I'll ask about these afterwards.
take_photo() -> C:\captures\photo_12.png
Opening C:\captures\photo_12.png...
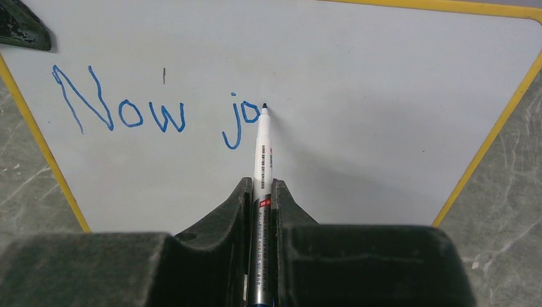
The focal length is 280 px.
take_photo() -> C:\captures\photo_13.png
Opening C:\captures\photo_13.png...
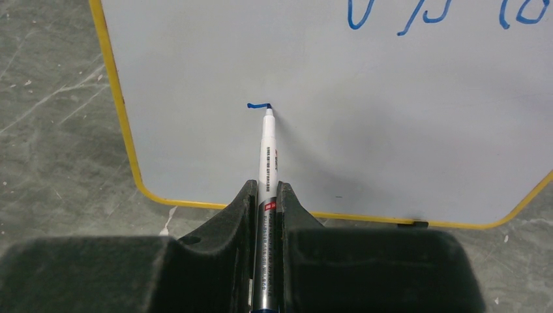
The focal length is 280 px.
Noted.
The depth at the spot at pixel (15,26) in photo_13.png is 296 mm.
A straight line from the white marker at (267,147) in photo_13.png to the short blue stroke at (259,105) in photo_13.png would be 50 mm long.
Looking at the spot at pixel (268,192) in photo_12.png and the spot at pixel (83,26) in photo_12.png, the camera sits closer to the spot at pixel (268,192) in photo_12.png.
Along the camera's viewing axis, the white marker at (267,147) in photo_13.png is 154 mm out.
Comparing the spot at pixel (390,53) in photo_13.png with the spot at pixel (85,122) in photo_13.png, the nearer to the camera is the spot at pixel (390,53) in photo_13.png.
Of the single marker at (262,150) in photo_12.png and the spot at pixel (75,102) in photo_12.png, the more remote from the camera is the spot at pixel (75,102) in photo_12.png.
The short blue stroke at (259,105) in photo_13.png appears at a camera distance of 194 mm.
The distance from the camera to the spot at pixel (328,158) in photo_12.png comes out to 223 mm.
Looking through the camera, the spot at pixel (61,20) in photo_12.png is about 160 mm away.
